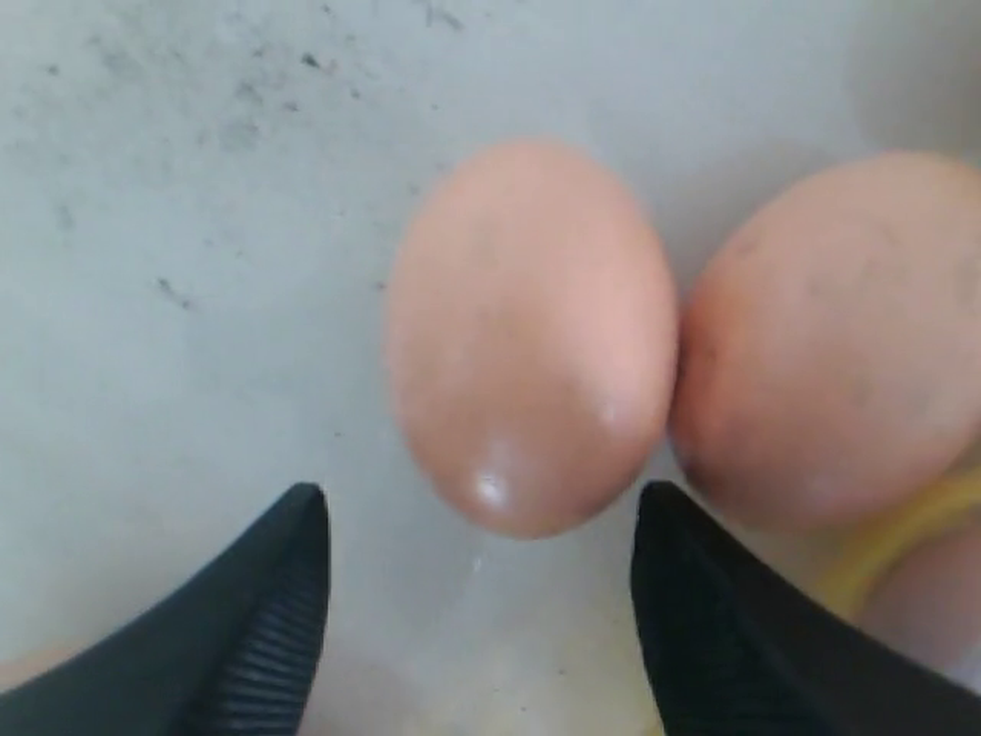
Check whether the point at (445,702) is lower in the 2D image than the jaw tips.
yes

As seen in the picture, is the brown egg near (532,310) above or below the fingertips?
above

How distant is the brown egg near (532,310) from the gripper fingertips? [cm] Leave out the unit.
4.4

